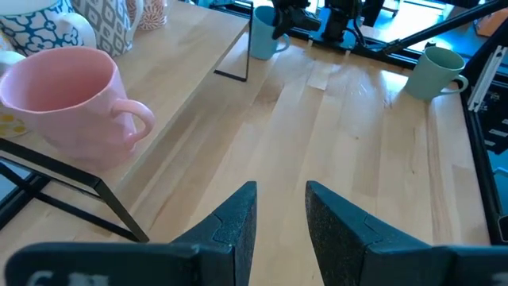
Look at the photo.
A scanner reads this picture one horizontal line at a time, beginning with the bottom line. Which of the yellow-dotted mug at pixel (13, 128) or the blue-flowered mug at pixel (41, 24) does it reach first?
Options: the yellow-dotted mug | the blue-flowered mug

the yellow-dotted mug

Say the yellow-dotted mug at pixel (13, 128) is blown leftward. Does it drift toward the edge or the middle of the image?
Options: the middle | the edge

the edge

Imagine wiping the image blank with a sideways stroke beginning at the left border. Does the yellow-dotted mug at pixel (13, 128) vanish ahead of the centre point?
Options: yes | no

yes

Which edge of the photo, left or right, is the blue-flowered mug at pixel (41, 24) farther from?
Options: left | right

right

